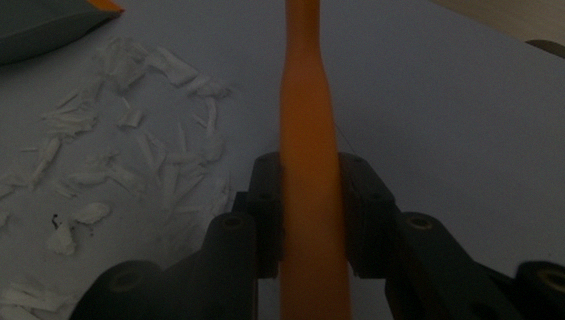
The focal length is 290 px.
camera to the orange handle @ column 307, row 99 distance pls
92 millimetres.

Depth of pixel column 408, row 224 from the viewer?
68 millimetres.

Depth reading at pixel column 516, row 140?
180 millimetres.

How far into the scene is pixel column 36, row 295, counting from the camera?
152 millimetres.

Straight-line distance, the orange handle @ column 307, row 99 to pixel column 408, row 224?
47 millimetres.

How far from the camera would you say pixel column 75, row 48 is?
234 millimetres.

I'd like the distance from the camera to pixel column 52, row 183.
182 millimetres.

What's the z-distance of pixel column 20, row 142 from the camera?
197 millimetres.

